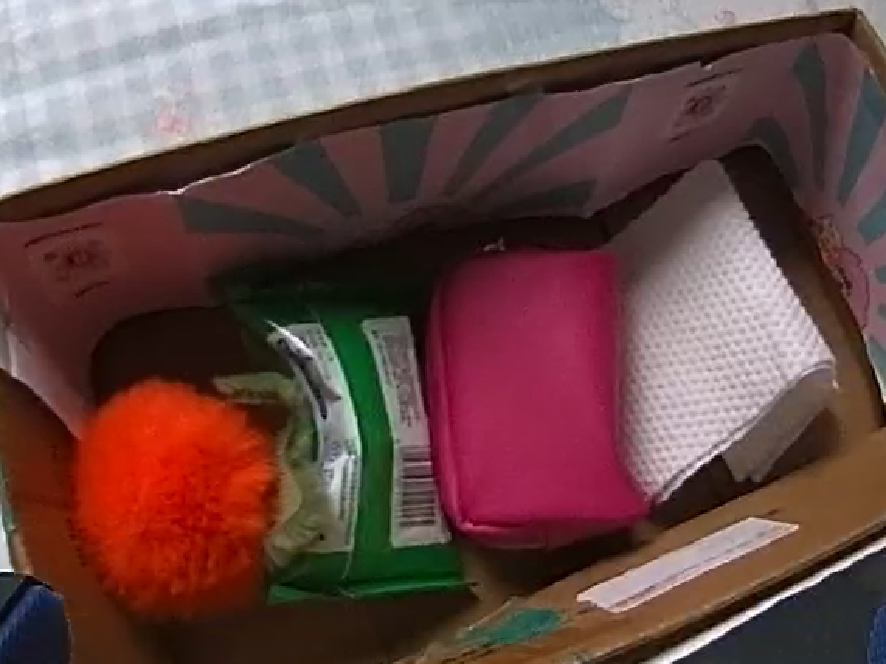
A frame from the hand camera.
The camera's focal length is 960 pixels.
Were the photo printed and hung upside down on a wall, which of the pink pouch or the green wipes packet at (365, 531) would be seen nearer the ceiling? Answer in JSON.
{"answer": "the green wipes packet"}
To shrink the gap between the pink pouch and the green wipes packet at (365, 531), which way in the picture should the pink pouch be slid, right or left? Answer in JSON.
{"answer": "left"}
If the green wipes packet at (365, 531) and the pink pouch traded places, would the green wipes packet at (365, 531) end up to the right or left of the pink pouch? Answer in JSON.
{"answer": "right"}
